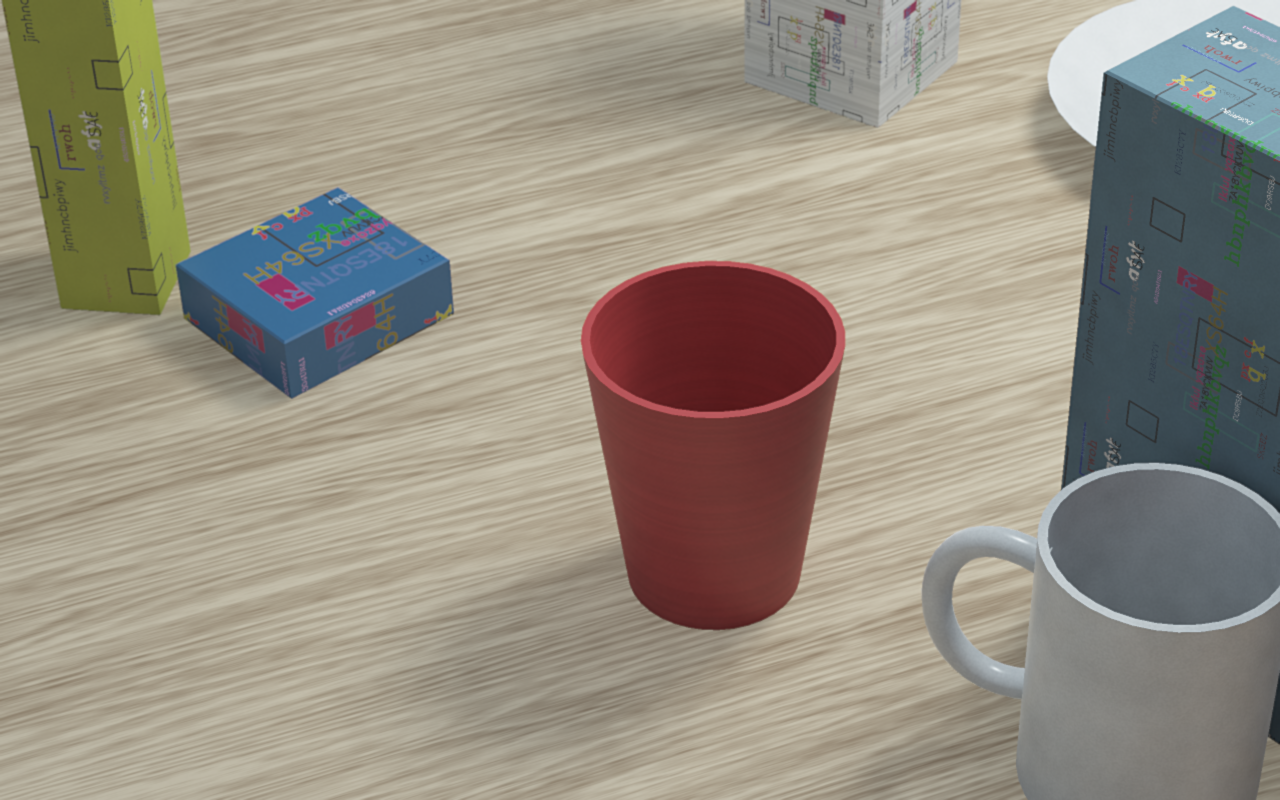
[request] Along the viewing direction, how far away is the point at [1067, 96]?
[reply] about 112.6cm
[request] how far between the box located at [315, 291] and the point at [1073, 260]
[reply] about 30.8cm
[request] Looking at this photo, what's the depth of the cup located at [713, 471]?
[reply] about 83.7cm
[request] Distance from camera: which is greater, the mug located at [1123, 672] or the box located at [315, 291]?
[reply] the box
[request] Work out how far the point at [1073, 260] is from the camera's viewpoint.
[reply] about 106.4cm
[request] Which is nearer to us in this shot, the point at [1210, 348] or the point at [794, 83]?
[reply] the point at [1210, 348]
